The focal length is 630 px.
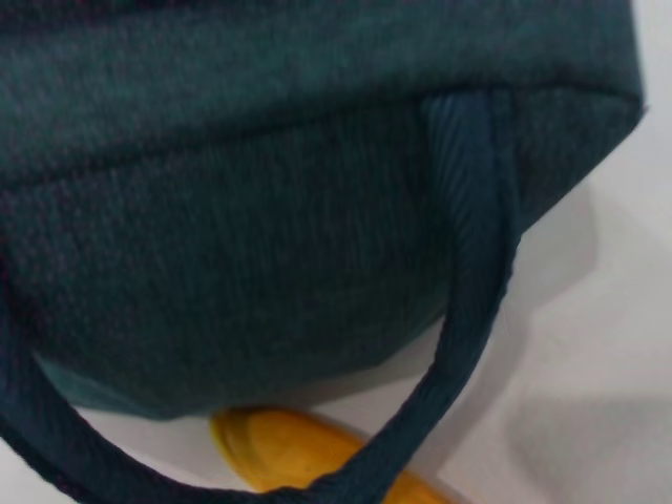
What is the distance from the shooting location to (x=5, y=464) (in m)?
0.28

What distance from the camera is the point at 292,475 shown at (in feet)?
0.88

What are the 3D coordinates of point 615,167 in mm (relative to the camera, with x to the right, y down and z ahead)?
(147, -47, 346)

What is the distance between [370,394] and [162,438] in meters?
0.10

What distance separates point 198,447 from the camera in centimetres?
28.7

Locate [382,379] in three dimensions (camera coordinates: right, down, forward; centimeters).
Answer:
(1.8, 5.8, 29.8)

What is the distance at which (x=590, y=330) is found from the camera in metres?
0.29

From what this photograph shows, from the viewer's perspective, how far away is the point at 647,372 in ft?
0.93

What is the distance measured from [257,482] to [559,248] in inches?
7.17

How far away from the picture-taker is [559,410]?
279 mm

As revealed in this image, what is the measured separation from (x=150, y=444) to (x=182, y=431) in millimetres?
15

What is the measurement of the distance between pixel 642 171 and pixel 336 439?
0.21 m

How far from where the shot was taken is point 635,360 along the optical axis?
287mm

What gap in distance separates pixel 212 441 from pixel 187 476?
0.69 inches

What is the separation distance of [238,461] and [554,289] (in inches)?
6.57

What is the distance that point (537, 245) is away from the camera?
0.32 m

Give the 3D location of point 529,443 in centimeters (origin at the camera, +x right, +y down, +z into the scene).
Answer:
(8.0, 8.1, 27.4)

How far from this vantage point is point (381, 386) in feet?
0.97
